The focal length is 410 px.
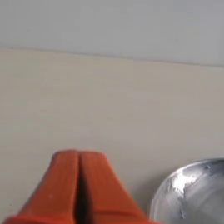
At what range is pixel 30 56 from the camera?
1.895ft

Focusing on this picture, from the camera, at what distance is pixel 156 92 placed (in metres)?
0.533

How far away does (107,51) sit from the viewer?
23.89 inches

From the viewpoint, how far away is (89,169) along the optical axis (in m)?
0.108

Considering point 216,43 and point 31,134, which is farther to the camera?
point 216,43

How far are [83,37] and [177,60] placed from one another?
0.145 m

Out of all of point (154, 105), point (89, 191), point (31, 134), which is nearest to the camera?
point (89, 191)

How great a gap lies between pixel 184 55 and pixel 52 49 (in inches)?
7.71

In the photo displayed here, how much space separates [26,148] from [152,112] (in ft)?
0.529

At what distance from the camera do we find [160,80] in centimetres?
56.0

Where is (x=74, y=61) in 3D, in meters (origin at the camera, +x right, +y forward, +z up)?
(-0.054, 0.582, 0.073)

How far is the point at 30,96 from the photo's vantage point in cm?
48.8

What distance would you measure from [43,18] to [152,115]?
218 millimetres

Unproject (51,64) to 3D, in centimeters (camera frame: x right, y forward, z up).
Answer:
(-8.5, 56.3, 6.6)

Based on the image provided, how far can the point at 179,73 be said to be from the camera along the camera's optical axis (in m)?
0.584

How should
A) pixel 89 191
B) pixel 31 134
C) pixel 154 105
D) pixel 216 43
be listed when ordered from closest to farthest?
pixel 89 191, pixel 31 134, pixel 154 105, pixel 216 43

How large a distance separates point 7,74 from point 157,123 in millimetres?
203

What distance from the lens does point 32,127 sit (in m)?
0.438

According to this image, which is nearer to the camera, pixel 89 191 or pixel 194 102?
pixel 89 191

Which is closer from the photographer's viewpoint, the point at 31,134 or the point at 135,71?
the point at 31,134

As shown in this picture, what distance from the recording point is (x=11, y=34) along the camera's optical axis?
58.8 cm

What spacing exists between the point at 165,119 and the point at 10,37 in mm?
265

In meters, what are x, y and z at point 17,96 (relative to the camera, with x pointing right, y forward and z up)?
(-0.114, 0.487, 0.019)
